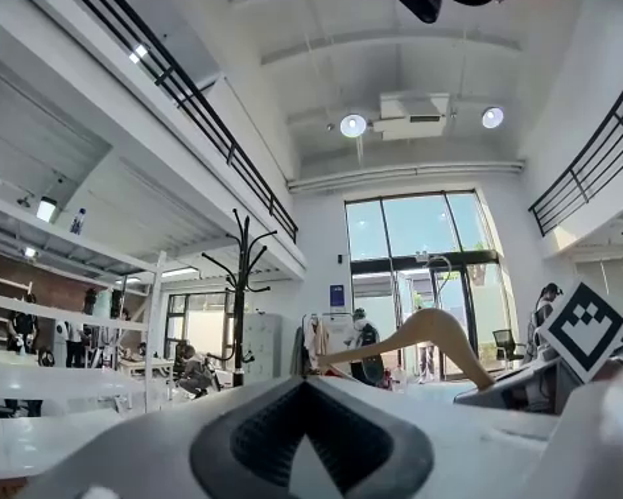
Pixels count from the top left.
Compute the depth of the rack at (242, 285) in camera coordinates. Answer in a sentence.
The camera depth at the rack at (242, 285) is 86cm.
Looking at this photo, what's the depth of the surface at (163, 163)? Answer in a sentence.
From where the picture was taken, the surface at (163, 163) is about 125cm away.
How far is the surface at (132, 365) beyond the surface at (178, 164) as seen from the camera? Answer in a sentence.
Measured from the camera, the surface at (132, 365) sits behind the surface at (178, 164) by 79cm.
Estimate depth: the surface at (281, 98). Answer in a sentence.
The camera depth at the surface at (281, 98) is 365cm.
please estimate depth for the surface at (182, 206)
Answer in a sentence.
The camera is separated from the surface at (182, 206) by 212cm.
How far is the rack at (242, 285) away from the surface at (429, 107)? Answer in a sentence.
The actual distance between the rack at (242, 285) and the surface at (429, 107) is close to 430cm.
